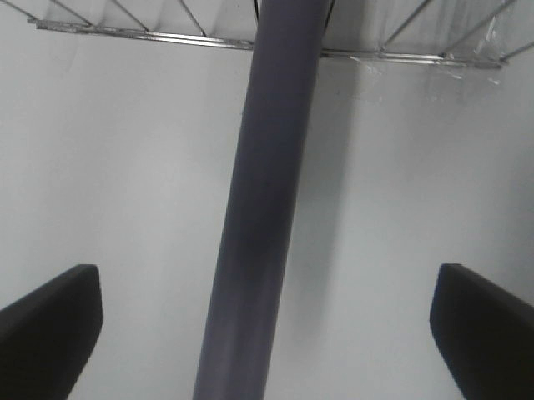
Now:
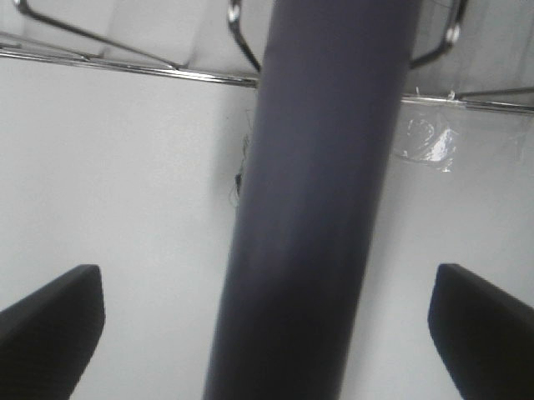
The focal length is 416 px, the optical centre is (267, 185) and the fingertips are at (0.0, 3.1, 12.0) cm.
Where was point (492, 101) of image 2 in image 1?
[404, 52]
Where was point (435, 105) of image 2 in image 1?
[368, 57]
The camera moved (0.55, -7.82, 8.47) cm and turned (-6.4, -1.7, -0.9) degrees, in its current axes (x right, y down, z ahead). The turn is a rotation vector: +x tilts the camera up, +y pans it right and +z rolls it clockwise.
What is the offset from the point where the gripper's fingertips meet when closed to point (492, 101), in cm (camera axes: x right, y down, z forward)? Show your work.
Same point in image 1: (404, 52)
Lens distortion: small
Corrected for the turn = (404, 52) rotated by (6.4, 1.7, 0.9) degrees = (427, -1)
Disparity in y = -1 − 101 = -102 px
Pixels from centre = -1 − 185 = -186 px
Depth = (focal length × move down − pixels from centre × move ahead) / disparity = (416 × (-7.82) − (-186) × 8.47) / (-102) = (-3253.12 − (-1575.42)) / (-102) = -1677.7 / (-102) = 16.4 cm
Right of the camera = (x − centre x) × depth / focal length = (492 − 267) × 16.4 / 416 = 8.9 cm
Down from the camera = (y − centre y) × depth / focal length = (101 − 185) × 16.4 / 416 = -3.3 cm
Offset = (right, down, depth) − fingertips = (8.9, -3.3, 16.4) − (0.0, 3.1, 12.0) = (8.9, -6.4, 4.4) cm
Between the fingers? no
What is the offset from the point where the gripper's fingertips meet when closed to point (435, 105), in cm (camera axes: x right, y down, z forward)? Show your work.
Same point in image 1: (368, 57)
Lens distortion: small
Corrected for the turn = (368, 57) rotated by (6.4, 1.7, 0.9) degrees = (388, 5)
Disparity in y = 5 − 105 = -100 px
Pixels from centre = 5 − 185 = -180 px
Depth = (focal length × move down − pixels from centre × move ahead) / disparity = (416 × (-7.82) − (-180) × 8.47) / (-100) = (-3253.12 − (-1524.6)) / (-100) = -1728.52 / (-100) = 17.3 cm
Right of the camera = (x − centre x) × depth / focal length = (435 − 267) × 17.3 / 416 = 7.0 cm
Down from the camera = (y − centre y) × depth / focal length = (105 − 185) × 17.3 / 416 = -3.3 cm
Offset = (right, down, depth) − fingertips = (7.0, -3.3, 17.3) − (0.0, 3.1, 12.0) = (7.0, -6.4, 5.3) cm
Between the fingers? no
